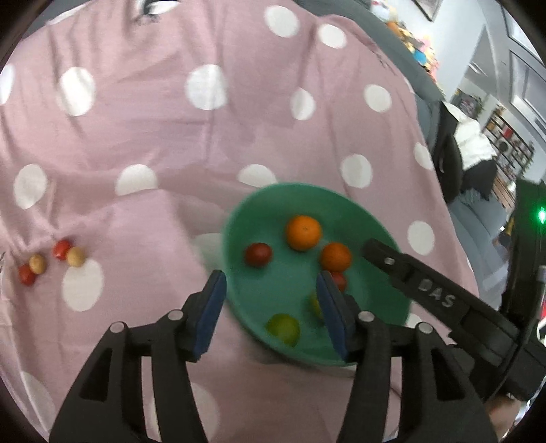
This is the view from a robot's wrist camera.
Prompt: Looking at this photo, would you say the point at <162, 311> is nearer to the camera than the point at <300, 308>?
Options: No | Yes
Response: Yes

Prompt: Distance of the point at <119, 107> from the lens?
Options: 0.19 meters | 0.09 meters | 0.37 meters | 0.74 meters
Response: 0.19 meters

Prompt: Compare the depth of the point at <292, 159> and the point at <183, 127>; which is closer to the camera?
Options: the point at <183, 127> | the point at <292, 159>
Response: the point at <183, 127>

